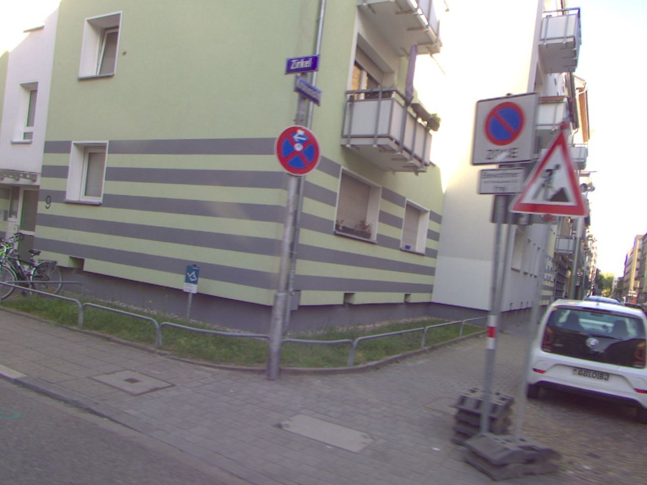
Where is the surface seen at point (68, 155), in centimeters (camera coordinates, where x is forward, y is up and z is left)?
(1158, 191, 587)

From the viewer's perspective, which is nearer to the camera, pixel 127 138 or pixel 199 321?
pixel 199 321

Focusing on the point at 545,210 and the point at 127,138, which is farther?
the point at 127,138

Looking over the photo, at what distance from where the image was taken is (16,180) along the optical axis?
12.5 meters

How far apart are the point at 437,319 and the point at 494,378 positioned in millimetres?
8208

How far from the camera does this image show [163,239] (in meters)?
9.80

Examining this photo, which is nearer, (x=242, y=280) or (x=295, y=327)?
(x=242, y=280)

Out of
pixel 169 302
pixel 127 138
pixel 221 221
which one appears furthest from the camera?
pixel 127 138

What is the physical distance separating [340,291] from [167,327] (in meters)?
3.98

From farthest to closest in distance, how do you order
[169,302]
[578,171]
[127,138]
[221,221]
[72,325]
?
[127,138]
[169,302]
[221,221]
[72,325]
[578,171]

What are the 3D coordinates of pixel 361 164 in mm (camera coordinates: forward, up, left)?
(11008, 1659, -864)

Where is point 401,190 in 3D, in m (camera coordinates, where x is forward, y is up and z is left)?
(13.18, 1.33, -2.12)

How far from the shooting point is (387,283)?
12.8 meters

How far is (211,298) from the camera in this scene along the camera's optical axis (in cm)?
924

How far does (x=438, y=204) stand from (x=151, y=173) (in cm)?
942

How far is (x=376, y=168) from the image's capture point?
460 inches

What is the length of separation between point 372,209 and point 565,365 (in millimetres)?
6498

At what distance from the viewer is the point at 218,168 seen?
921 centimetres

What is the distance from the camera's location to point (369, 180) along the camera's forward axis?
1137 centimetres

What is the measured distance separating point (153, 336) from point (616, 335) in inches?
258

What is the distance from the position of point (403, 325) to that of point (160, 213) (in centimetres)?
662

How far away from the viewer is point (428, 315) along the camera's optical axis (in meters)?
16.6

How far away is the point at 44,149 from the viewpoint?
12098 millimetres
